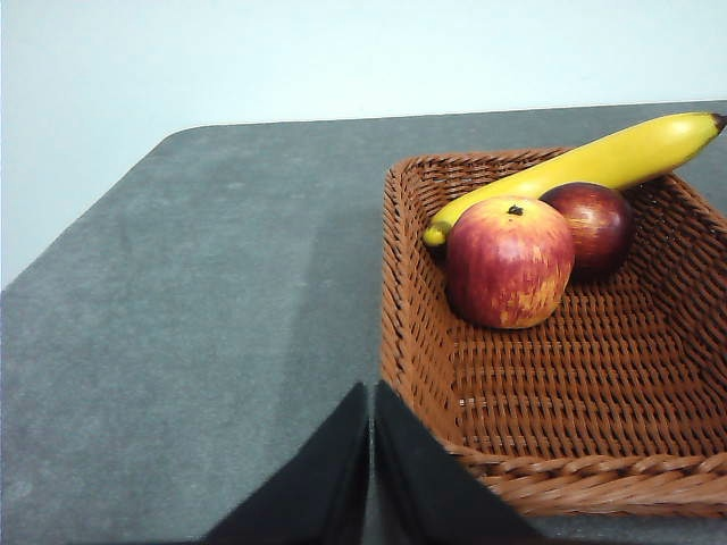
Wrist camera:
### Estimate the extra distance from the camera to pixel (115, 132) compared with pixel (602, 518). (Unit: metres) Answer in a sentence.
Pixel (115, 132) sits deeper in the scene than pixel (602, 518), by 0.498 meters.

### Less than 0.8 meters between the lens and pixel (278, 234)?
yes

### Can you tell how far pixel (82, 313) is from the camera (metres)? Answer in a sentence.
From the lens, pixel (82, 313) is about 0.355 meters away.

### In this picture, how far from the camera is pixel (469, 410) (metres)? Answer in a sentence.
The range from the camera to pixel (469, 410) is 0.255 meters.

